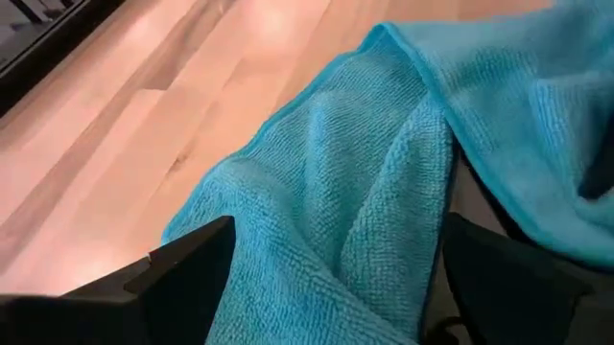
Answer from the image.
(1) Depth ordering question: point x=562, y=28 in front of point x=563, y=103 relative to the camera? Answer yes or no.
Solution: no
(2) From where this photo was taken, how far away is point x=435, y=115 in metres?
Solution: 0.134
(3) At what distance from the camera does point x=360, y=103 appear in metres?
Solution: 0.156
(4) Guess how far point x=374, y=234 is from the lens. (in metres)
Solution: 0.115
